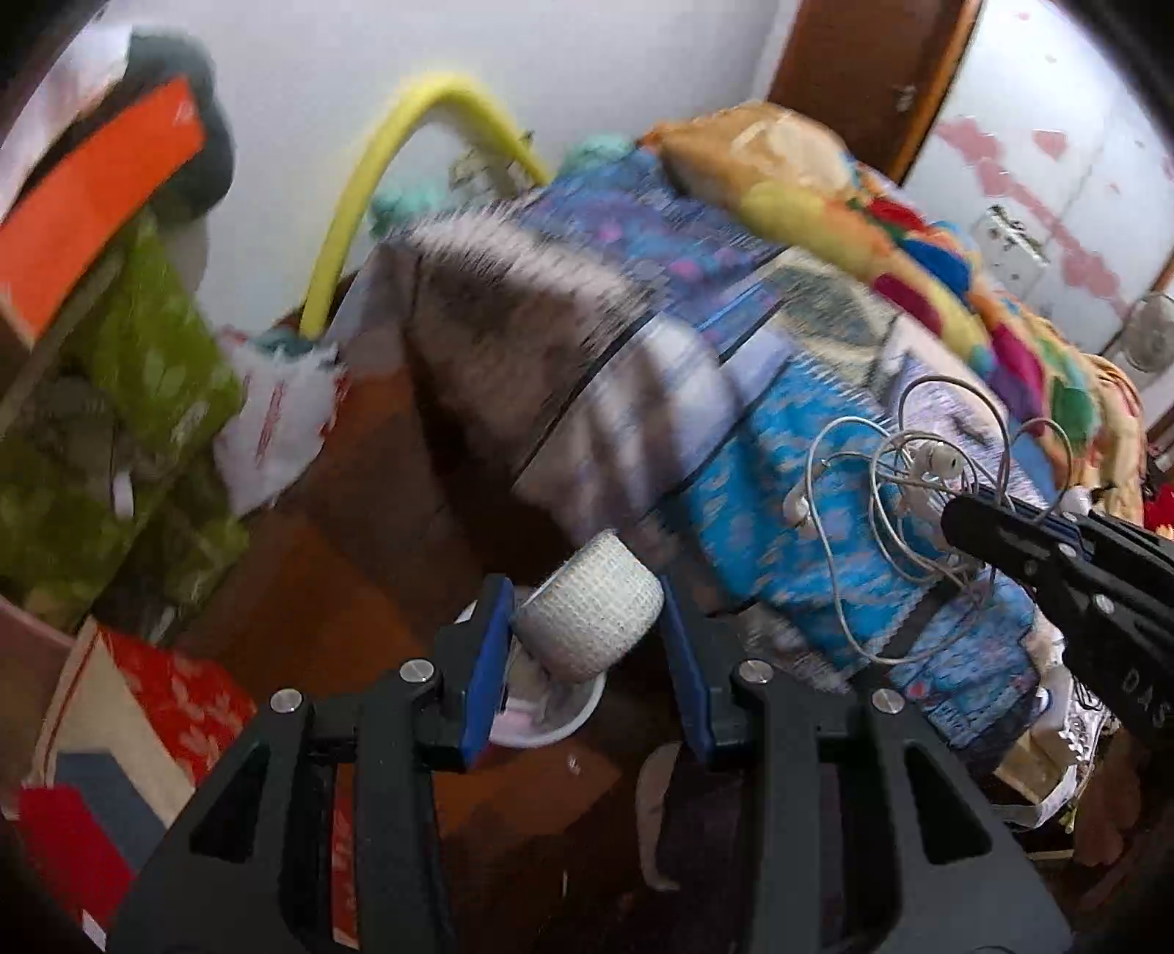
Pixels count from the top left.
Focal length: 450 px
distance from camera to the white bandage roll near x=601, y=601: 100 mm
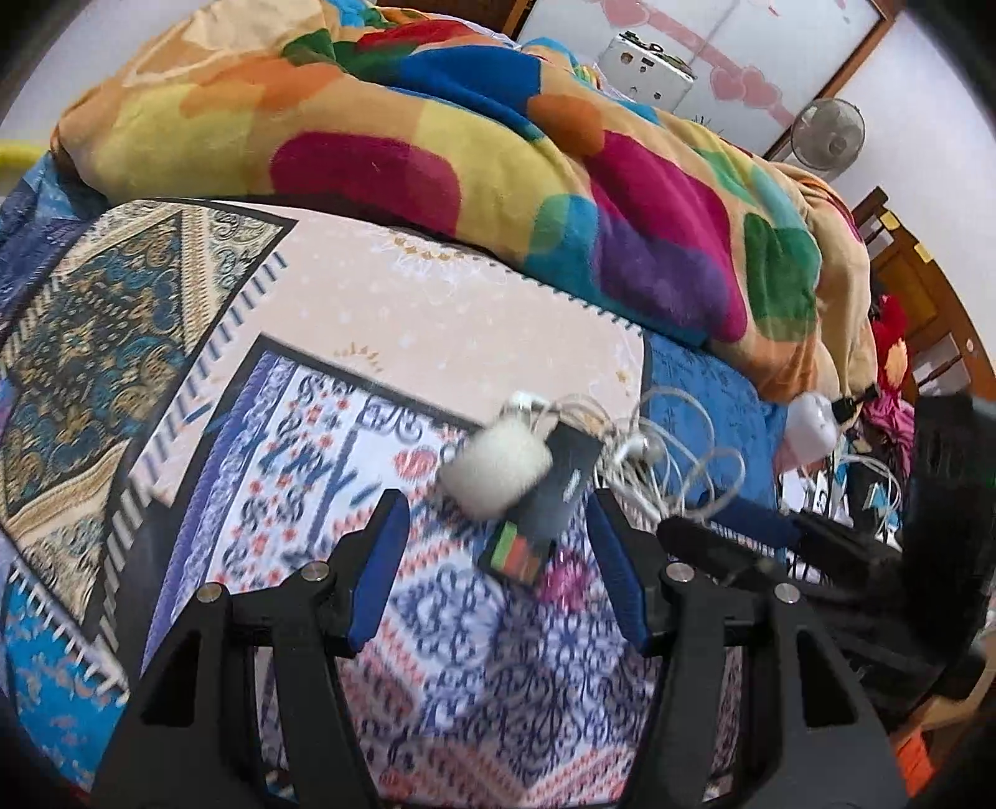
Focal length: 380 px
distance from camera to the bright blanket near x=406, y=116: 206 mm
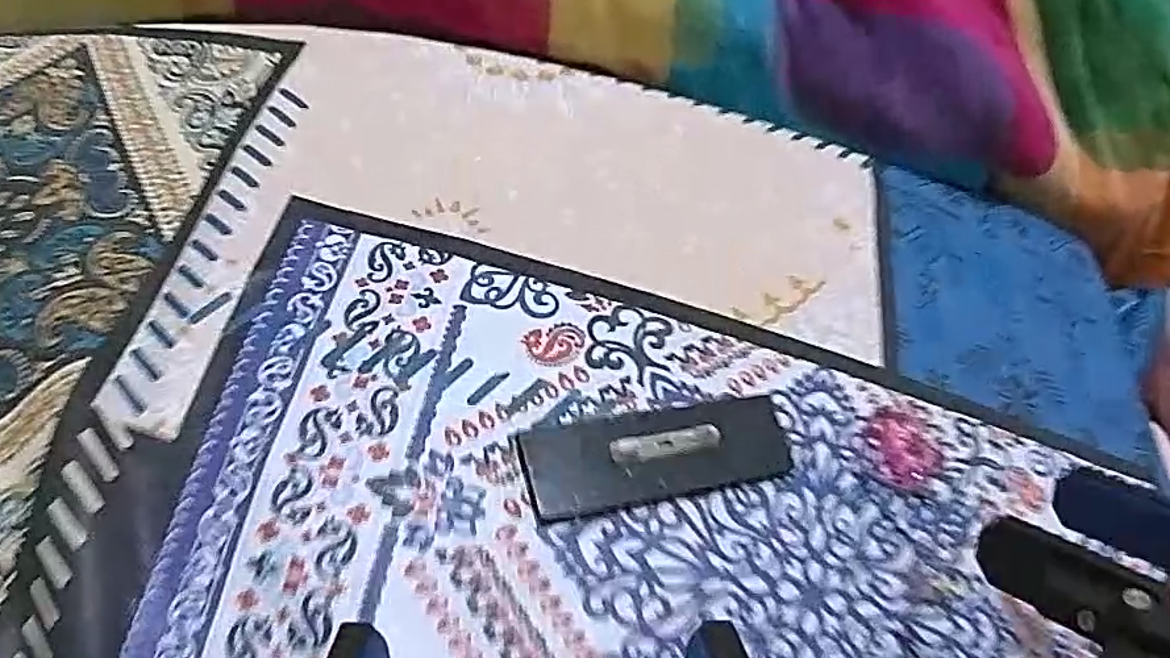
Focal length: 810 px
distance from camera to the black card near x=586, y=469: 210 mm
